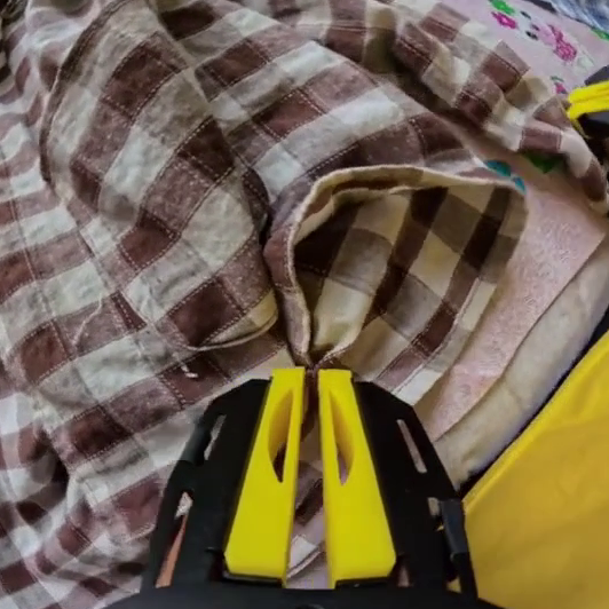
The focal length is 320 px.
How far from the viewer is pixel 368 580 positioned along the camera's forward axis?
0.160 ft

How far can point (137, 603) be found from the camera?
0.116 ft

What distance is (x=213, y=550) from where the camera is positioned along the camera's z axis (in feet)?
0.175

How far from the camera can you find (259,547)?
0.179 ft

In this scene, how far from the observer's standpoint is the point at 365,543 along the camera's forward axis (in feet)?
0.183

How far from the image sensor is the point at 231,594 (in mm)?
40

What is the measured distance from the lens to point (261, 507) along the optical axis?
0.064 m

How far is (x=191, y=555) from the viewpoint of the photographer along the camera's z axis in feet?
0.168
